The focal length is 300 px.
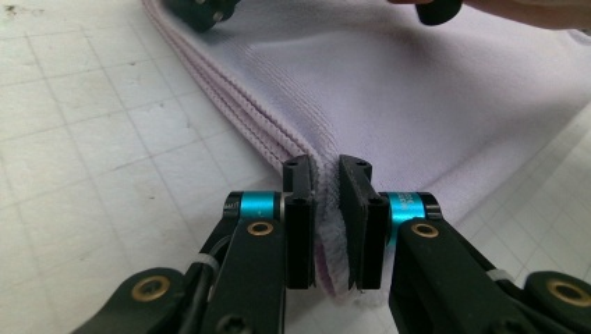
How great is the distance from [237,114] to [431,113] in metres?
0.118

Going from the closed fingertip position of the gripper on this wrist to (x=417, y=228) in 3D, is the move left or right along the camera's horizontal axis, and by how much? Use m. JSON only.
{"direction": "right", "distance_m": 0.019}

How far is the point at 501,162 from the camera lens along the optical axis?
0.552 feet

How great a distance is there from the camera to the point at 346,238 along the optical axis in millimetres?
93

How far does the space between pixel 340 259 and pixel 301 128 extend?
5.7 centimetres

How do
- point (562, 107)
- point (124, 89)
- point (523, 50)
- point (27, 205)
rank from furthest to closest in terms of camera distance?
point (523, 50)
point (562, 107)
point (124, 89)
point (27, 205)

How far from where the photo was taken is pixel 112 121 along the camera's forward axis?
113 millimetres

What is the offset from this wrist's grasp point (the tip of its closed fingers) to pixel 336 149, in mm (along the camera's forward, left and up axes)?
(12, -7, 15)

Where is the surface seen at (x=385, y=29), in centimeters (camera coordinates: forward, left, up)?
(21.2, -6.3, 9.7)

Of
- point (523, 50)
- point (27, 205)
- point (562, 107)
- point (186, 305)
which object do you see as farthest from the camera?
point (523, 50)

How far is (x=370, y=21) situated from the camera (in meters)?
0.211

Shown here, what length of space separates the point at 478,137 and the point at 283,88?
11.9 cm

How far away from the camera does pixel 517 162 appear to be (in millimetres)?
174

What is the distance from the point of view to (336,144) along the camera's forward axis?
129mm

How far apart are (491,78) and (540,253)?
0.127 metres

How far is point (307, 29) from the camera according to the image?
7.16 inches

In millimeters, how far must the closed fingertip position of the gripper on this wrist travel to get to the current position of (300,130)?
27

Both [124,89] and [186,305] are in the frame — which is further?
[124,89]

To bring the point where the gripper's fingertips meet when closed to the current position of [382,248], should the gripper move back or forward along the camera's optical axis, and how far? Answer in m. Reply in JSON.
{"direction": "back", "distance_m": 0.037}

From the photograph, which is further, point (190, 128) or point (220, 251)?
point (190, 128)

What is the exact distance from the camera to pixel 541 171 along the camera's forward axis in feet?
0.604

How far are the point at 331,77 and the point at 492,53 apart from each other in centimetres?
15.7

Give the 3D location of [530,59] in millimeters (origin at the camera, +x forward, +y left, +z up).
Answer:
(245, -191, 88)

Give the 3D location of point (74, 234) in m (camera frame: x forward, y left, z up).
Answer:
(0.090, 0.067, -0.020)

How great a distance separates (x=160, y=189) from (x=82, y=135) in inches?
1.36

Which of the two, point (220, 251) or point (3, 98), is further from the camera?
point (3, 98)

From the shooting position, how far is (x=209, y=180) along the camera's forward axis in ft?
0.372
